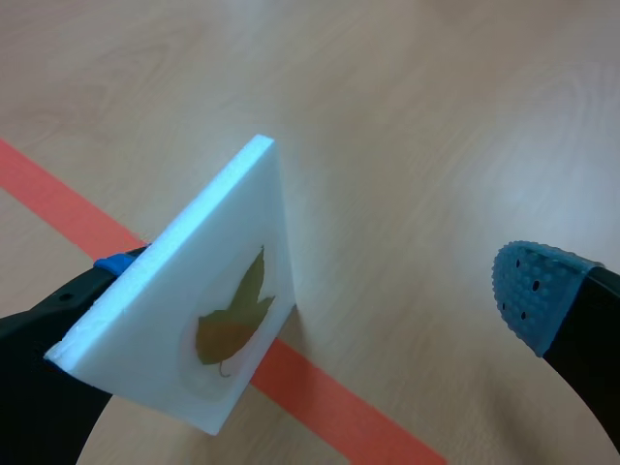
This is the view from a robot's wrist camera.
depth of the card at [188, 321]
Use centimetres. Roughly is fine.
roughly 8 cm
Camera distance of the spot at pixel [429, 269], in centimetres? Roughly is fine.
roughly 17 cm
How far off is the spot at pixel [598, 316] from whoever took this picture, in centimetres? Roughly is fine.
roughly 7 cm
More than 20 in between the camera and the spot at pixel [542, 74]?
nope
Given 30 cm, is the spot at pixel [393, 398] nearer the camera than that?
yep
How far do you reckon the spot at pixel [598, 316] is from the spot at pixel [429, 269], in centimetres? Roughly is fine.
roughly 10 cm
